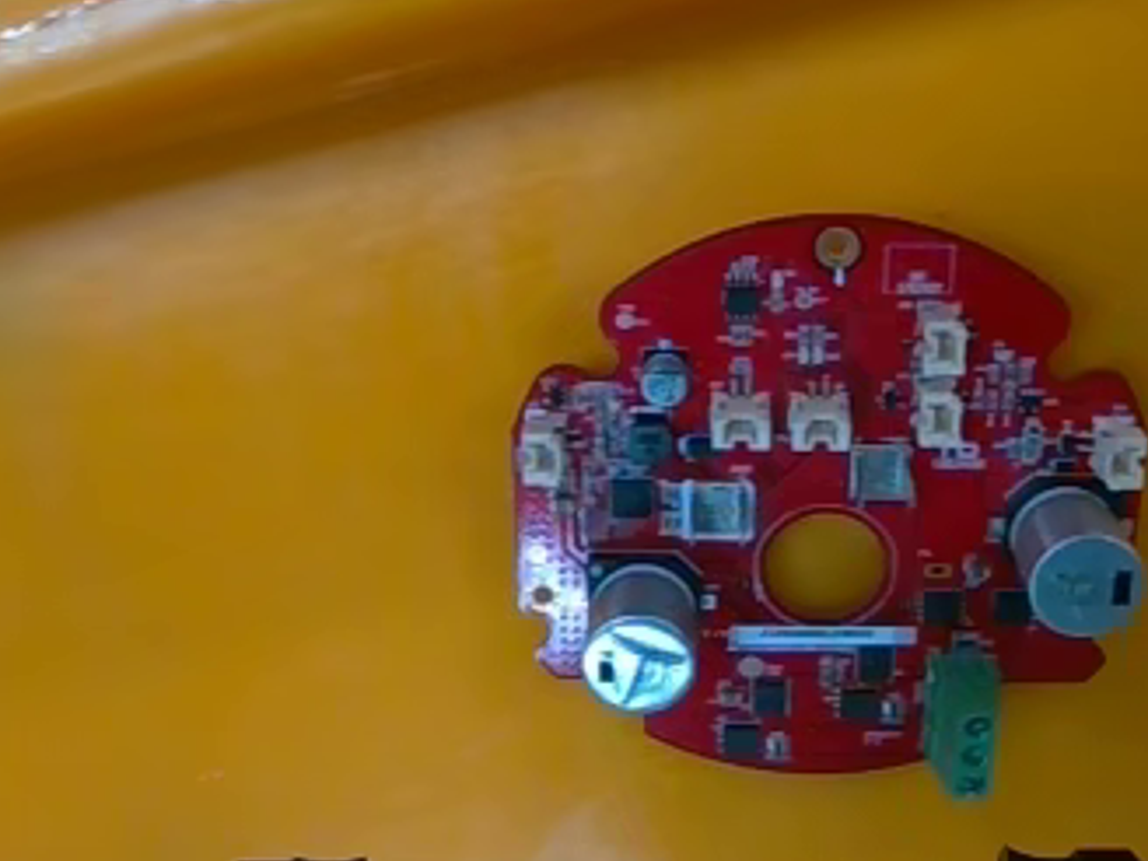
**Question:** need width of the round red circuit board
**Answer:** 86 millimeters.

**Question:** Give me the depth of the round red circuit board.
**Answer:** 199 millimeters.

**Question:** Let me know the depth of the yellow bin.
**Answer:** 210 millimeters.

